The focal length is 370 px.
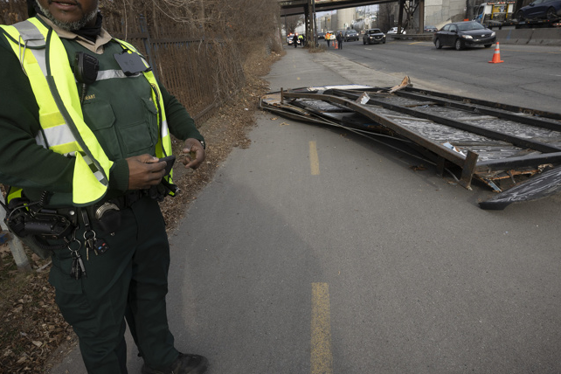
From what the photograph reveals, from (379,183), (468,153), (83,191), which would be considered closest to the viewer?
(83,191)

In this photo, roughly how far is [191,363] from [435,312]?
6.01ft

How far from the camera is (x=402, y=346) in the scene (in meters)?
2.58

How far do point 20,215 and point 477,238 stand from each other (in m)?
3.82

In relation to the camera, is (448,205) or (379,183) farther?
(379,183)

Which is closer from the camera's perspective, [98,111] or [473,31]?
[98,111]

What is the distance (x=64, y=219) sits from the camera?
1.70 metres

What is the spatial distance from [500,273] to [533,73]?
12553mm

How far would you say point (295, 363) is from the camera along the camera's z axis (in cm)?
252

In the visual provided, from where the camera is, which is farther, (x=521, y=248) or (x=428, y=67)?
(x=428, y=67)

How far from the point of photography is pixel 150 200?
2.05 metres

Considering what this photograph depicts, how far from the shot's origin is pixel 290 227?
14.0 feet

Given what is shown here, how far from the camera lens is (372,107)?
23.6 feet

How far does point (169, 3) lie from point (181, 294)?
7920 millimetres

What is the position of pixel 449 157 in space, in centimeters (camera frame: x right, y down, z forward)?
(214, -38, 464)

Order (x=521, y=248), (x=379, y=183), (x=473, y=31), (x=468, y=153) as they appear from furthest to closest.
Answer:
(x=473, y=31)
(x=379, y=183)
(x=468, y=153)
(x=521, y=248)

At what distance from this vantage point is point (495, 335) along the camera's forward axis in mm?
2594

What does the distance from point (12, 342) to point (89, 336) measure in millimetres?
1495

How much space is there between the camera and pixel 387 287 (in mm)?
3171

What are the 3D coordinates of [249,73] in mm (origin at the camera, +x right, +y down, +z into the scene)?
(-1556, -5700, 18273)

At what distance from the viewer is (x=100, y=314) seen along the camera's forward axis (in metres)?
1.80

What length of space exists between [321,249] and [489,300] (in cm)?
153

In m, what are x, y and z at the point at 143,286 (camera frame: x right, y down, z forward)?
(-0.79, 0.57, 2.15)
